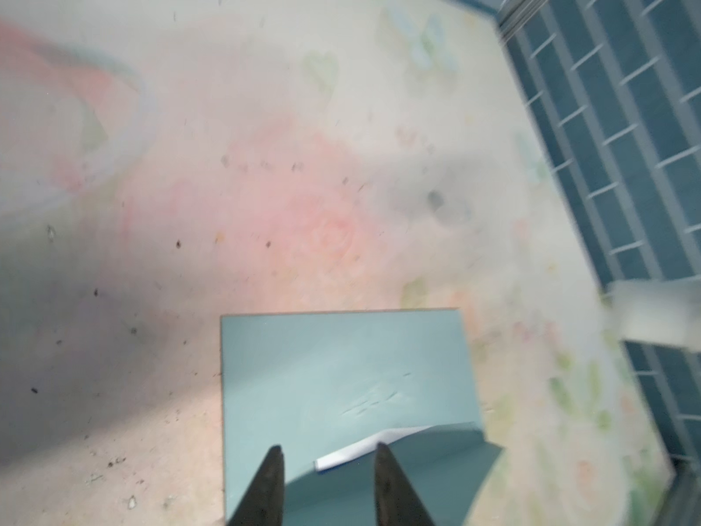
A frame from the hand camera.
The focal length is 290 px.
depth at the letter at (x=345, y=453): 193 millimeters
closer to viewer the spot at pixel (x=627, y=264) vs the spot at pixel (x=534, y=493): the spot at pixel (x=534, y=493)
the spot at pixel (x=641, y=93) depth: 475 millimeters
camera depth of the spot at pixel (x=223, y=55): 239 millimeters
the spot at pixel (x=458, y=123) distance to camera: 397 millimeters
nearer to lens (the spot at pixel (x=441, y=128) / the spot at pixel (x=53, y=200)): the spot at pixel (x=53, y=200)
